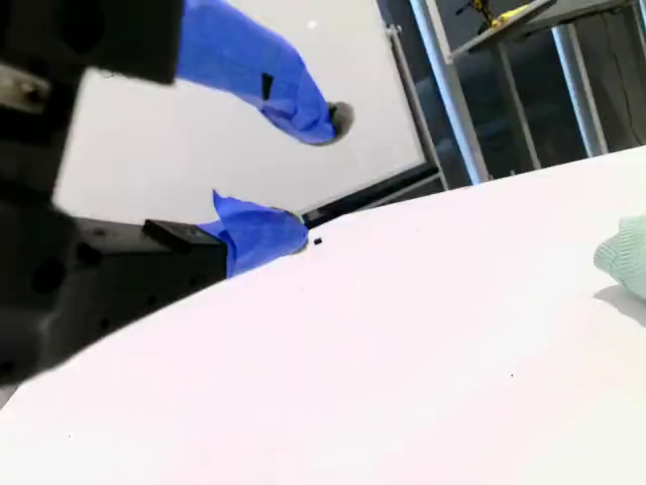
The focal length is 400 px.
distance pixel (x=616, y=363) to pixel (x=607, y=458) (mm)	38
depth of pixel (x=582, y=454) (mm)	97
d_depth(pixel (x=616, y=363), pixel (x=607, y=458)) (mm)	27
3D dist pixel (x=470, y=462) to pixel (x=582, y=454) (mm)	27
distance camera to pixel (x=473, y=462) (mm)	107
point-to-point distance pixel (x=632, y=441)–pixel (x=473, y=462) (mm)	38
